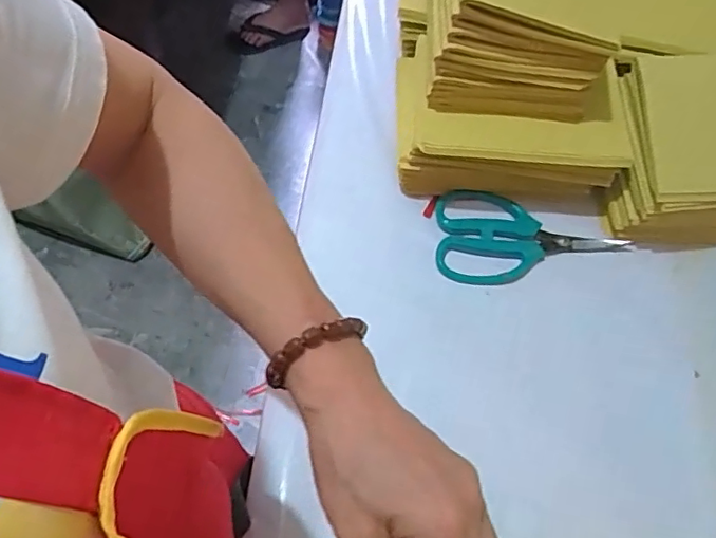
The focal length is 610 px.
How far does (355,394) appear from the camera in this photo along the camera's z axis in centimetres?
28.1

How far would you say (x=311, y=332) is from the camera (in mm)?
279

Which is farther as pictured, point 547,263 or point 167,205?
point 547,263

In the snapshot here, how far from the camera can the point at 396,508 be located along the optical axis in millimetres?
248

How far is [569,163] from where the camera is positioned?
0.460 meters

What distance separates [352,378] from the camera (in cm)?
28.5

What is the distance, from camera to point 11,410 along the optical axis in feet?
0.441

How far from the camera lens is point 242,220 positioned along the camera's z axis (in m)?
0.310

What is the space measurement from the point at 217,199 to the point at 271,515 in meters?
0.205

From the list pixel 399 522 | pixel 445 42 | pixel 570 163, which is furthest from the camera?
pixel 570 163

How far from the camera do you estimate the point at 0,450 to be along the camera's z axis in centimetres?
13.2

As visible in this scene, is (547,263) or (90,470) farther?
(547,263)

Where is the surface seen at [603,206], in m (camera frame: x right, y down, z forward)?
(0.202, -0.051, 0.503)

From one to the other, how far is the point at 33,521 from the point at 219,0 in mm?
2118

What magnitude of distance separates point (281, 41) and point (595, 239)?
1.647m

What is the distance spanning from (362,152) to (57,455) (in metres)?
0.422

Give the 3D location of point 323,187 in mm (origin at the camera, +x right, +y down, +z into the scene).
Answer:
(-29, -69, 519)

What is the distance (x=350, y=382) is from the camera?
11.15 inches

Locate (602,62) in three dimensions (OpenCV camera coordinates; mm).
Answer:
(171, -144, 426)

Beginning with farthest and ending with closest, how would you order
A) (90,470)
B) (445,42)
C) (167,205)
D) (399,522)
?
1. (445,42)
2. (167,205)
3. (399,522)
4. (90,470)

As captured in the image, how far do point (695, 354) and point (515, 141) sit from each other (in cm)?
20.5

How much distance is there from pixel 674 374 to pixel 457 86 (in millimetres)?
263

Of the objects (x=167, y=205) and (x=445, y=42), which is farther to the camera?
(x=445, y=42)
